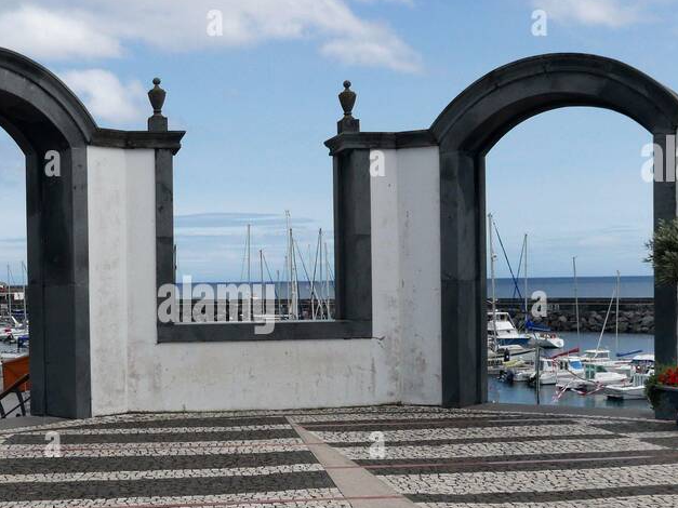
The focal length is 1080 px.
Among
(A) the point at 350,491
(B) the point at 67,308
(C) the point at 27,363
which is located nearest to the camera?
(A) the point at 350,491

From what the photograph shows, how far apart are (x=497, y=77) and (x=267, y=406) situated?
5896 mm

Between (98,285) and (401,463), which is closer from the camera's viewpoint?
(401,463)

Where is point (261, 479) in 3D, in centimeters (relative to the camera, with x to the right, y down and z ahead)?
(-73, 214, 1010)

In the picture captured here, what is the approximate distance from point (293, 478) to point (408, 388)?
267 inches

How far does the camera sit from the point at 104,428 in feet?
45.6

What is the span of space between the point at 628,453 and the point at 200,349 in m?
6.59

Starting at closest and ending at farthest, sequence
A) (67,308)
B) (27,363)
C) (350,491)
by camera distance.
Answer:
1. (350,491)
2. (67,308)
3. (27,363)

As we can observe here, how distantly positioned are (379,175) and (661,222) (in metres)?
4.26

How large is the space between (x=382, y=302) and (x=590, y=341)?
2492 inches

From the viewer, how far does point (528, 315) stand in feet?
217

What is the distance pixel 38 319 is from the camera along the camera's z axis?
1536 centimetres

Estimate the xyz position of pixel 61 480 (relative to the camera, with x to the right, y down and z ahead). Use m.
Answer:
(-2.66, 2.17, 9.99)

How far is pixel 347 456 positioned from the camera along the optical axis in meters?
11.5

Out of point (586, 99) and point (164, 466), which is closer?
point (164, 466)

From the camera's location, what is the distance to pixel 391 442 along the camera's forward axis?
1267 cm

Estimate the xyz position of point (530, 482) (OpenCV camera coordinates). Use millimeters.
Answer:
(1761, 2115, 10047)

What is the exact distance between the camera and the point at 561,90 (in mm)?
15854

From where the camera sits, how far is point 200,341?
626 inches

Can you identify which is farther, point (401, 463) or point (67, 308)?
point (67, 308)

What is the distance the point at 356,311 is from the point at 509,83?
4000 millimetres

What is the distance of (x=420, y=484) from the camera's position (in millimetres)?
9852

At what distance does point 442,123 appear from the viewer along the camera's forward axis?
54.4 ft
